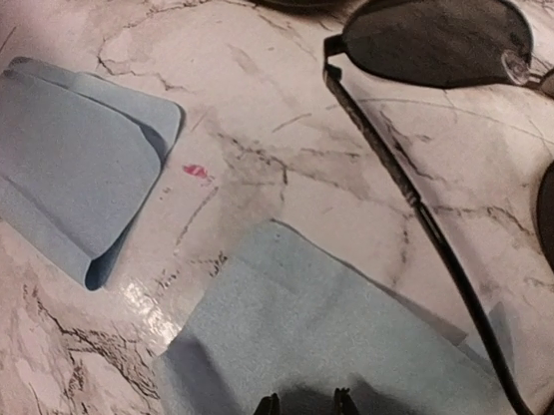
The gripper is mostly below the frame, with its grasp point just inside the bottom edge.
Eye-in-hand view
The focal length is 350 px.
finger alignment to the light blue cloth @ column 329, row 339 (centimeters; positive means right and up):
[0.7, 1.7]
fingertips → the sunglasses @ column 459, row 45 (centimeters):
14.4
axial distance tip to the light blue cloth @ column 329, row 339 (centimeters):
1.4
